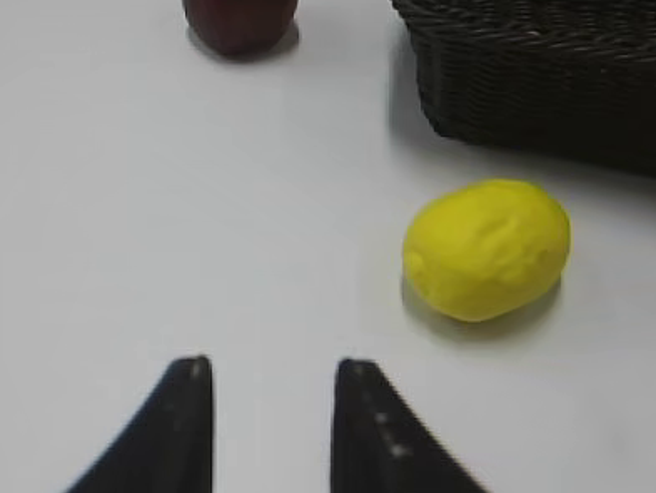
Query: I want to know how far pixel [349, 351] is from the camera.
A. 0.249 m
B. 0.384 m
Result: B.
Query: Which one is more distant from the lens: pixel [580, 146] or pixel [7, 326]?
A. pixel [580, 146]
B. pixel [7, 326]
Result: A.
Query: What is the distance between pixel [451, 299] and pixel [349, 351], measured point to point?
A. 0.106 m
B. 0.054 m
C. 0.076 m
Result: B.
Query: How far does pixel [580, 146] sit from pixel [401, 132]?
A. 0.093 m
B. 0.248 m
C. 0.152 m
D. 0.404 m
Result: A.
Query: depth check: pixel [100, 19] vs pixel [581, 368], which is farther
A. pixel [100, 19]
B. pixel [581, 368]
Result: A.
